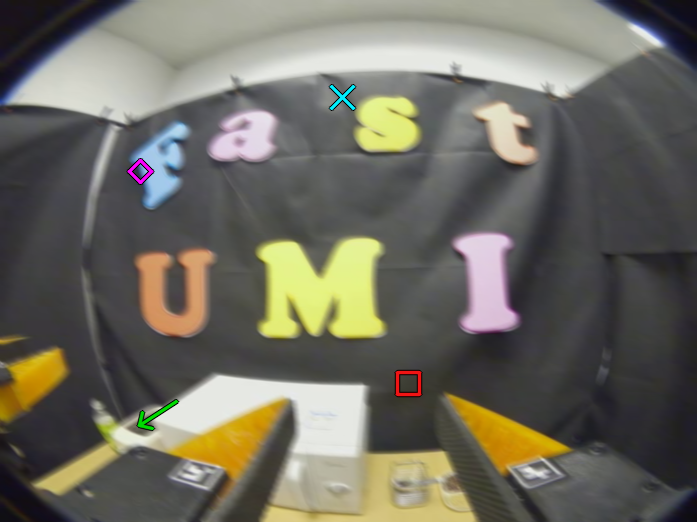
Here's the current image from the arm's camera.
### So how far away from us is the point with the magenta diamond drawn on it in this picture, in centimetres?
about 84.6 cm

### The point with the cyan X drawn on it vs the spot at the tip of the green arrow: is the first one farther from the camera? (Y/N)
Y

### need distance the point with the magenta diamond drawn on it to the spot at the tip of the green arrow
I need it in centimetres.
about 100.1 cm

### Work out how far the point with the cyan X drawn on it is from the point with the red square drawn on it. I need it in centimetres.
about 104.5 cm

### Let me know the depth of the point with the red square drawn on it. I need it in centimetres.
about 72.7 cm

